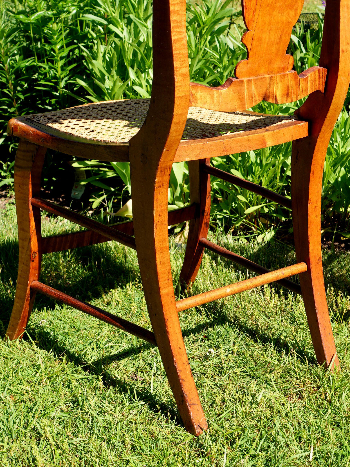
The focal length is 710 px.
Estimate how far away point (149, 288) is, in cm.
112.4
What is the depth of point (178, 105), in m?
0.984
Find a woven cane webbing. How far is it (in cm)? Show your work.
Position in the image: (135, 114)
Edge pixels: (25, 117), (292, 119)
Span in the image = √((292 − 25)² + (119 − 117)²) = 267 px
Physical span ≈ 46.0 cm
Distance = focal length × physical span ÷ span in the image = 710 × 46.0 ÷ 267 = 122.3 cm
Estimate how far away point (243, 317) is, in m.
1.469
